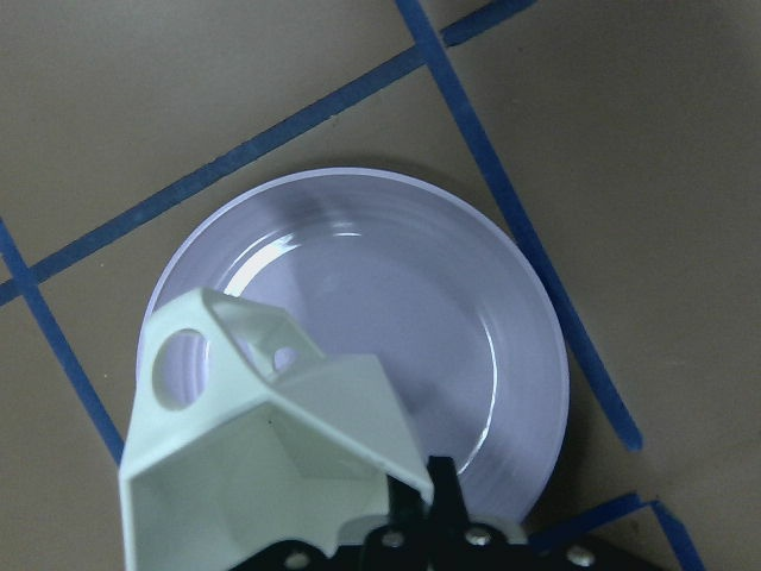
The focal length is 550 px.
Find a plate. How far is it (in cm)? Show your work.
Position in the image: (389, 268)
Edge pixels: (220, 209), (566, 415)
Apparent size = √((566 - 220)² + (415 - 209)²) = 403 px
Physical size ≈ 18.2 cm
Depth = focal length · physical size / apparent size = 550 · 18.2 / 403 = 24.8 cm
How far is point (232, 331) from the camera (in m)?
0.21
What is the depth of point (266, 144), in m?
0.27
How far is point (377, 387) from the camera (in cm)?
21.3
